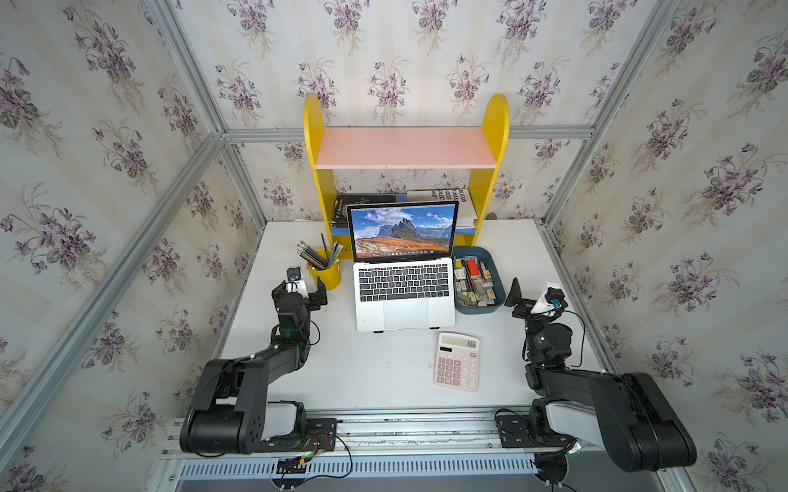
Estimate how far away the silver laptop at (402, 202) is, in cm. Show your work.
Real span ≈ 29.5 cm
Edges: (347, 204), (457, 199)
Span in the image = sqrt((457 - 347)^2 + (204 - 199)^2) = 110 px
Focal length ≈ 300 px
Distance = focal length * real span / span in the image = 300 * 29.5 / 110 = 80.5 cm
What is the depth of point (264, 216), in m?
1.23
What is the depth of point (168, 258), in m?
0.76
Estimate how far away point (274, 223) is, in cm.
124.1
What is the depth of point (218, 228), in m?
0.98
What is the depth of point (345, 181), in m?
1.14
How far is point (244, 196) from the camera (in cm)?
112.6
